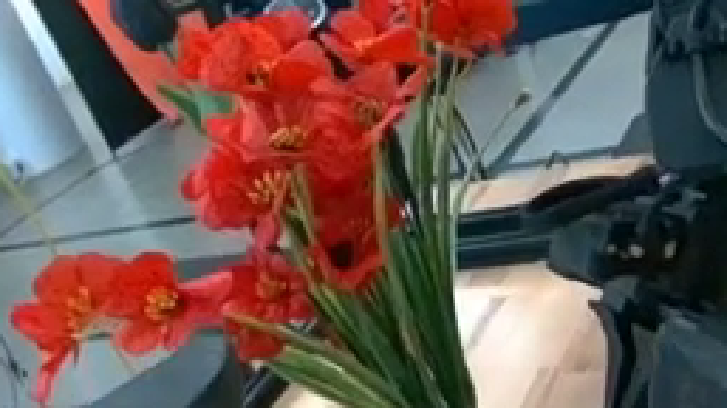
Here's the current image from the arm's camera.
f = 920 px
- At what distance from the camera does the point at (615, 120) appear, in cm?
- 320cm
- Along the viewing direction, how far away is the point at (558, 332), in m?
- 0.64m
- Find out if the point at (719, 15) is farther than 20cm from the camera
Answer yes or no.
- yes
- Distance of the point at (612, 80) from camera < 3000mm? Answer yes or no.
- no
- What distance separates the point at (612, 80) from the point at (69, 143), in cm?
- 387cm
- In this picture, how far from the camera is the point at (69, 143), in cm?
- 610cm
